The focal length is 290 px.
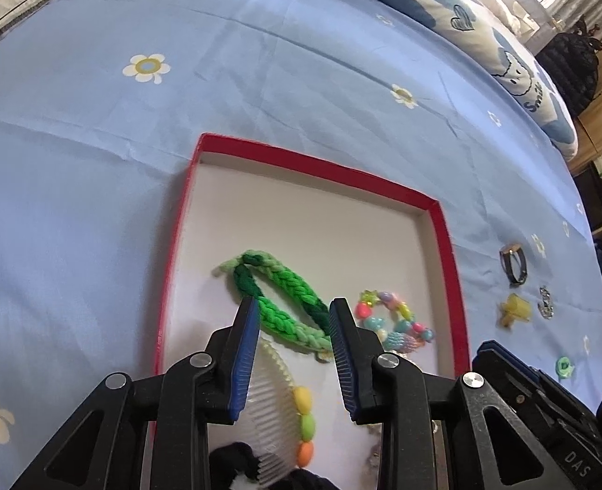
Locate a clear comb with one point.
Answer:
(274, 393)

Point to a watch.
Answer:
[514,262]

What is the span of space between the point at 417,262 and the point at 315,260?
101 millimetres

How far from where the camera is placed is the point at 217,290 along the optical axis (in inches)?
6.53

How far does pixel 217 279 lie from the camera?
0.553 ft

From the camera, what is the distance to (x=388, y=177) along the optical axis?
26.7cm

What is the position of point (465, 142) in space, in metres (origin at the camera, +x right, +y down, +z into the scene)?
(0.252, -0.153, 0.369)

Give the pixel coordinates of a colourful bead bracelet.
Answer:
(394, 323)

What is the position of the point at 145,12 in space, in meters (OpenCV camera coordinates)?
(-0.191, -0.285, 0.230)

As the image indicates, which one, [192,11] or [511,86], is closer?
[192,11]

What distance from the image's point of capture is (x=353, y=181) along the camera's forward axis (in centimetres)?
22.7

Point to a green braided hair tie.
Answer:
(281, 300)

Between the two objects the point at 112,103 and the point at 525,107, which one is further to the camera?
the point at 525,107

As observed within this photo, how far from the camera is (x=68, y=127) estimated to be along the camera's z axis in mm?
156

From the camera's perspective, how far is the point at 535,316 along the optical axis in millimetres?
305

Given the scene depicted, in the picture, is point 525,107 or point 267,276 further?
point 525,107

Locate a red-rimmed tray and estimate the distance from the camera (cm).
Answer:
(445,253), 23.2 cm

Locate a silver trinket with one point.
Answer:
[545,302]

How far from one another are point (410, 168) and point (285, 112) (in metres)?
0.144

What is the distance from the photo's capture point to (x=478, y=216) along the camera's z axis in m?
0.309

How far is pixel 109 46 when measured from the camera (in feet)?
0.644

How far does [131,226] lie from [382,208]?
20.0 cm

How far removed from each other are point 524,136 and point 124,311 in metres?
0.914
